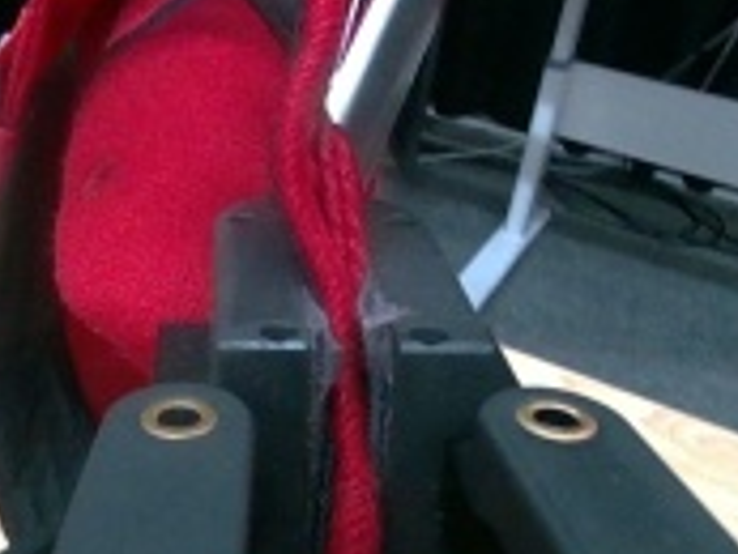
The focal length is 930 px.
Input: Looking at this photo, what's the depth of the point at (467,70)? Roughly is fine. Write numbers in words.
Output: two thousand three hundred seventeen millimetres
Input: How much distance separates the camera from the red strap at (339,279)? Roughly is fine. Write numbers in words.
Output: ninety-one millimetres
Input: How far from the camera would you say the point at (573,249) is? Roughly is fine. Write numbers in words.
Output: one thousand nine hundred ninety-one millimetres
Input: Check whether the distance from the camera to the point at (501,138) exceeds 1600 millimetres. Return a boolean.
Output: true
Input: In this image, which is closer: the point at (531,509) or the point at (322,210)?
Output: the point at (531,509)
